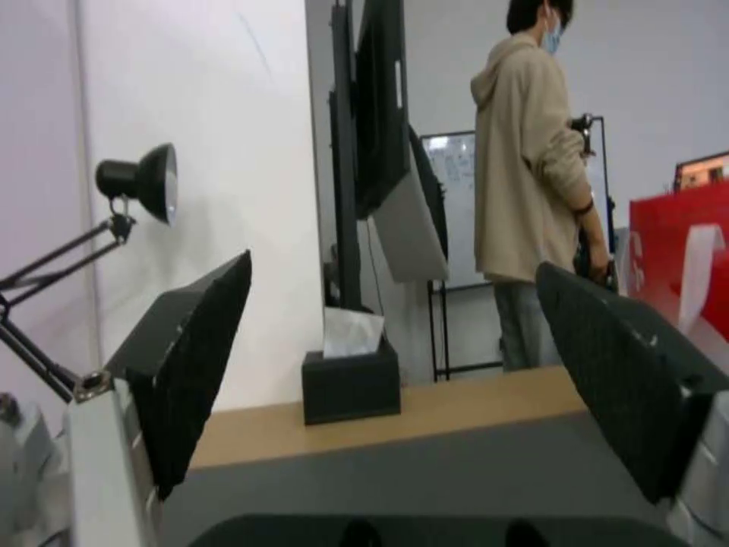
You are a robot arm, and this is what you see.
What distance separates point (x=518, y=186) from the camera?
That's 134 centimetres.

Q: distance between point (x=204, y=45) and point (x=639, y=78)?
That's roughly 389 centimetres.

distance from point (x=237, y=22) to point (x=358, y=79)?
It's about 40 centimetres.

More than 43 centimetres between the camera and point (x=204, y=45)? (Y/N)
Y

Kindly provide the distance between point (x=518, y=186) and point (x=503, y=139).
Looks like 15 centimetres.

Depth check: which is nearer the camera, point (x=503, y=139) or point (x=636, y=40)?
I'd say point (x=503, y=139).

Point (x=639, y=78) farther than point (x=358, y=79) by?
212 centimetres.

